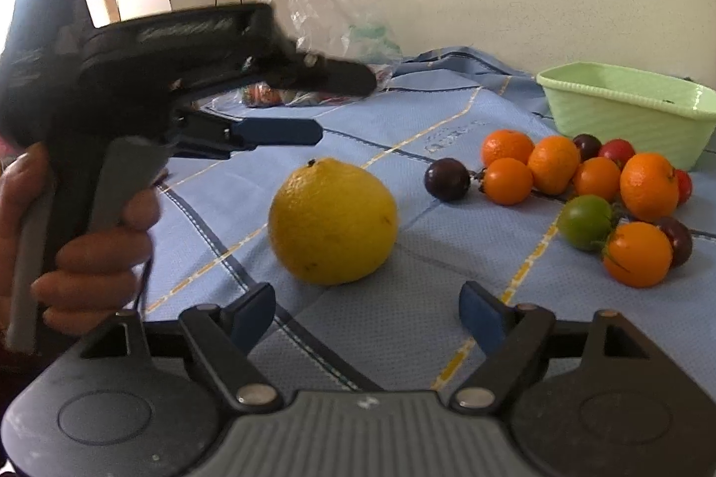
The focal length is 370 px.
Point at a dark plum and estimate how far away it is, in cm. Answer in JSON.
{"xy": [447, 179], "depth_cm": 22.9}
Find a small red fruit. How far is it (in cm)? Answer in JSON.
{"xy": [618, 150], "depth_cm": 20.9}
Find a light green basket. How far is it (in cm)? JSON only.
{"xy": [668, 116], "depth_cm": 19.8}
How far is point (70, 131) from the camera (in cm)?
12.5
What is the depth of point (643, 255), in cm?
13.1
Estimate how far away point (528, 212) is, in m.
0.209
